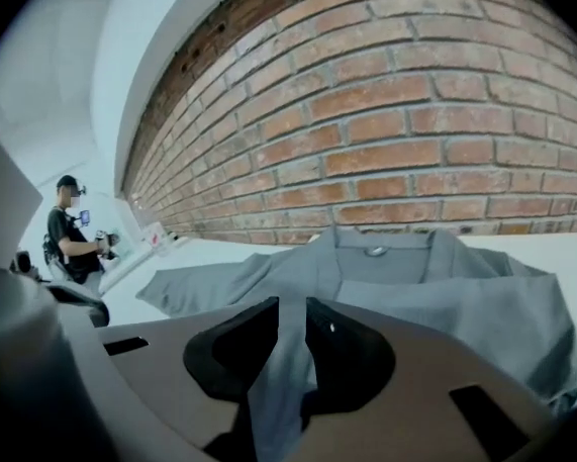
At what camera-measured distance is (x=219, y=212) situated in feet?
1.836

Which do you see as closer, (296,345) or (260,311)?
(260,311)

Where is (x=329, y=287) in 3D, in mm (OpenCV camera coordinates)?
(62, 85, 217)

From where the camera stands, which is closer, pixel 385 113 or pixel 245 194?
pixel 385 113

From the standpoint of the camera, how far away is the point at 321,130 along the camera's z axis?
270 millimetres

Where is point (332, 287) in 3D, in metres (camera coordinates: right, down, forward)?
(0.066, 0.084, 0.214)

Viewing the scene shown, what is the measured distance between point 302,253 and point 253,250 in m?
0.171

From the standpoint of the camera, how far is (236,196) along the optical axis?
0.474 metres

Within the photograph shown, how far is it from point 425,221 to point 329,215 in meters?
0.221

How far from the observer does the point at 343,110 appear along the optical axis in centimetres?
23.1

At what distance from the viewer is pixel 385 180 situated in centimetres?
26.4

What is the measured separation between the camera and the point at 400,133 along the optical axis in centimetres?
20.7

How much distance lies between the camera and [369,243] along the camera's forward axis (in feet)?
0.873

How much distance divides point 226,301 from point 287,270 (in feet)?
0.411

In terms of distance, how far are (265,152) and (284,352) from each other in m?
0.394

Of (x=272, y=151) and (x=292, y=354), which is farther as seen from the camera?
(x=272, y=151)

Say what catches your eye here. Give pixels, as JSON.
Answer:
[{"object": "person", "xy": [67, 240]}]

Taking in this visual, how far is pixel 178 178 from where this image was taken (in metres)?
0.590
